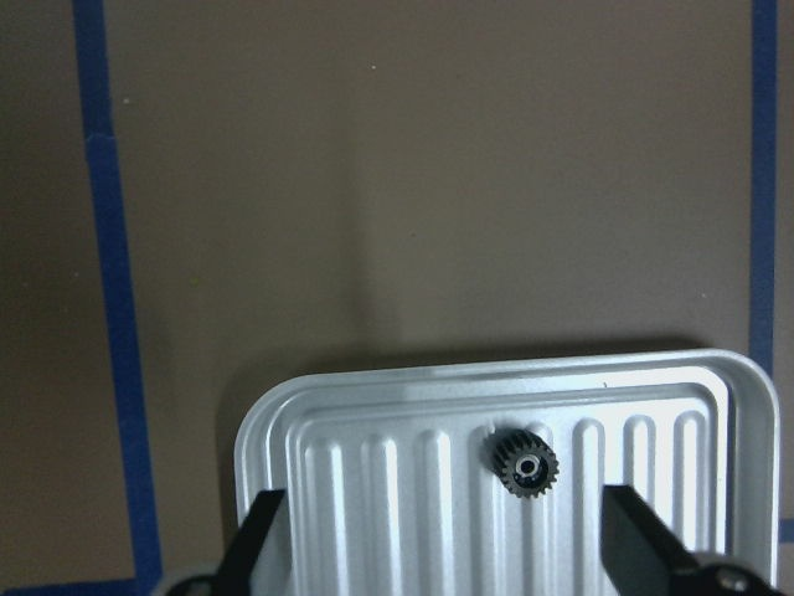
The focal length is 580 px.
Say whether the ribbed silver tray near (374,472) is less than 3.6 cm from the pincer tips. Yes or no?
no
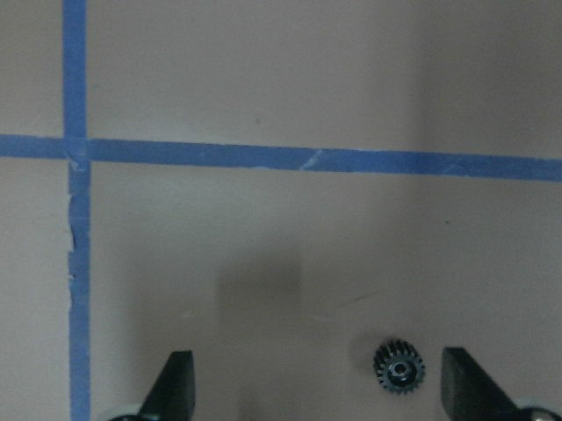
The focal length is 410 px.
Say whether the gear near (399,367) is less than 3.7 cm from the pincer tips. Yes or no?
no
